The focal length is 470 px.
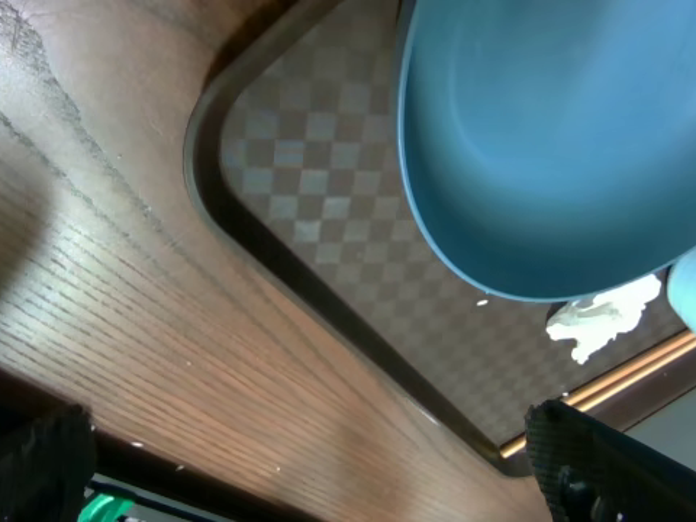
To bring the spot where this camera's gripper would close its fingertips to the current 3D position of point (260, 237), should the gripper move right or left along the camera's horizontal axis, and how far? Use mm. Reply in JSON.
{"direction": "left", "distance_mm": 31}

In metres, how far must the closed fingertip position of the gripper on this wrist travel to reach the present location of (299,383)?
0.190

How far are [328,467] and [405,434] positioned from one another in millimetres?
61

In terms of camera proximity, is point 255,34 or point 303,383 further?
point 303,383

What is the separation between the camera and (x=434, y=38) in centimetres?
18.6

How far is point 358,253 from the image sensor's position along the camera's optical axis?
239mm

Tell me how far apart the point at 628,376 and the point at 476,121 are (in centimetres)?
27.3

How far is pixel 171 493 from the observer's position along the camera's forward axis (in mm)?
285

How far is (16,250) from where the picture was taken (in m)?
0.185

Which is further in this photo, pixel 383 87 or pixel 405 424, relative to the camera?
pixel 405 424

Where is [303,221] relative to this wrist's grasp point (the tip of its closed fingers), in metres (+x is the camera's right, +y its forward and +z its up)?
(-0.012, 0.125, 0.053)

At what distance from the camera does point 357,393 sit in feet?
0.986

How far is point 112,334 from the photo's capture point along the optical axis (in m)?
0.221

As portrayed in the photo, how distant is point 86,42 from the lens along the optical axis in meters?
0.154

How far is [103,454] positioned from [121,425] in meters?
0.023

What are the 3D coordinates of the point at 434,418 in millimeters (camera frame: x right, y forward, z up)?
(59, 331, -109)

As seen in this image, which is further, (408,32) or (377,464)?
(377,464)

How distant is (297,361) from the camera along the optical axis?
26.9 centimetres

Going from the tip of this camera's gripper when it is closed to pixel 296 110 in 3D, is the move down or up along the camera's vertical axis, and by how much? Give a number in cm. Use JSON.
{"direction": "up", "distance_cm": 9.5}

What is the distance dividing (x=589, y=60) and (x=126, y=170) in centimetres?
20.4

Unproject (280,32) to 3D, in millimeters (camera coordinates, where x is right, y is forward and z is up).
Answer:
(-25, 169, 83)

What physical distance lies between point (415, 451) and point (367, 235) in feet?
0.669

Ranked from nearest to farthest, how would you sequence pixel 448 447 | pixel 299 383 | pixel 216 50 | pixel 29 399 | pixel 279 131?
pixel 216 50, pixel 279 131, pixel 29 399, pixel 299 383, pixel 448 447

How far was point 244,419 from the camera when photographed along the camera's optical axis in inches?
11.17

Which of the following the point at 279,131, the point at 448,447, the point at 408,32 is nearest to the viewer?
the point at 408,32

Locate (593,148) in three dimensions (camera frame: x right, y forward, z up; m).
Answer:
(0.119, 0.241, 0.055)
